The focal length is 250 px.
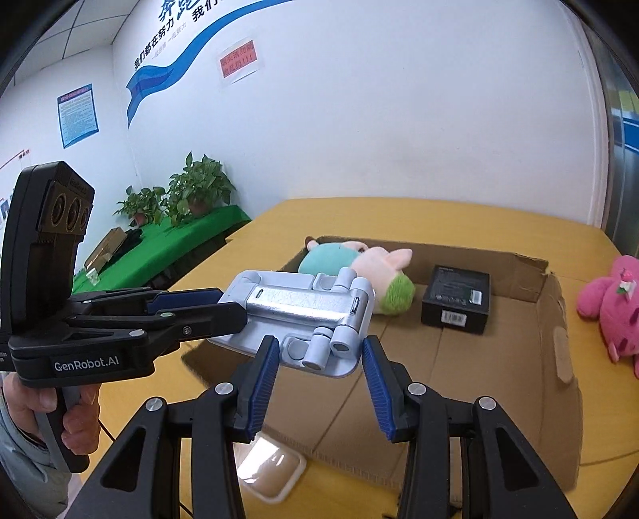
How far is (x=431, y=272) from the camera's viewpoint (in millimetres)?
398

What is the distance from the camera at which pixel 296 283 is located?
0.155m

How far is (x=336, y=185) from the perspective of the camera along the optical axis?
3.073ft

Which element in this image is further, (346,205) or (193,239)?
(193,239)

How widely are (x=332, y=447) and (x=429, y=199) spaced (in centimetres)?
81.8

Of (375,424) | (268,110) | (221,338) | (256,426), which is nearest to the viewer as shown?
(256,426)

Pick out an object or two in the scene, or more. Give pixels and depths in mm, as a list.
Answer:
- stand (303, 308): 134 mm

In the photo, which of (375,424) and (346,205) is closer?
(375,424)

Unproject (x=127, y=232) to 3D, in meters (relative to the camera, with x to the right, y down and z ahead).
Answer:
(-1.301, -0.306, 1.268)

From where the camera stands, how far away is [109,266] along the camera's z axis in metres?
1.052

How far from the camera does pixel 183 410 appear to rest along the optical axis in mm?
67

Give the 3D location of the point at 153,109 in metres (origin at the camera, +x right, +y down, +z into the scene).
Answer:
(-1.196, -1.207, 1.139)

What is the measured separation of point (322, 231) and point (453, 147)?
519mm

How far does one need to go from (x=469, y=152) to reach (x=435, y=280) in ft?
1.865

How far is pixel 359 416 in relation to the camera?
0.828 ft

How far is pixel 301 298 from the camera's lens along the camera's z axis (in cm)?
13.8

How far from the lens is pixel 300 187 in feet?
3.367

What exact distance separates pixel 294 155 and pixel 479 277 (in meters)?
0.874
